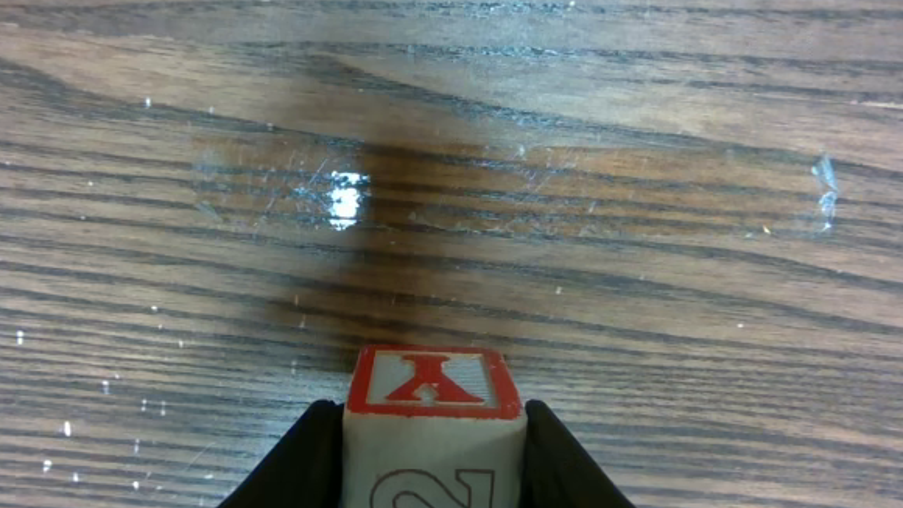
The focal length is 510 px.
Operator: Find the red-framed block. Give the pixel, then the depth in m.
Robot: [432, 382], 0.09 m
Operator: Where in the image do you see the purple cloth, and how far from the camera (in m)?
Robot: not in frame
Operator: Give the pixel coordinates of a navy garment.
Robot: no navy garment in this image
